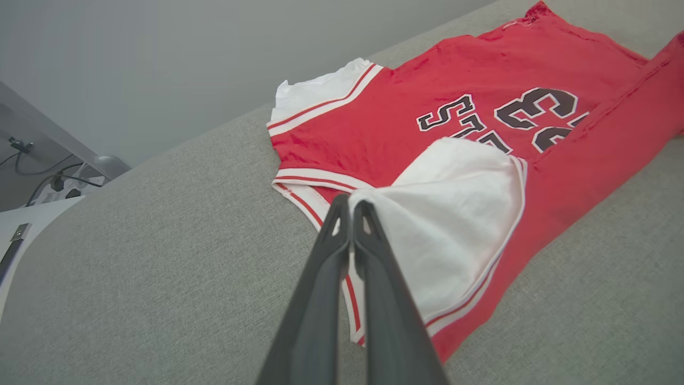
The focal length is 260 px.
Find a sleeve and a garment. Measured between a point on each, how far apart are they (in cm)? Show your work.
Sleeve: at (618, 139), depth ≈ 21.1 cm
Garment: at (533, 89), depth ≈ 25.1 cm
Difference in the image plane ≈ 7.3 cm
Depth difference = 25.1 - 21.1 = 4.0 cm
Straight-line distance = √(difference in the image plane² + depth difference²) = √(7.3² + 4.0²) = 8.3 cm
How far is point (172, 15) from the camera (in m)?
0.335
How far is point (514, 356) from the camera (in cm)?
15.5
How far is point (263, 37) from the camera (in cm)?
40.9
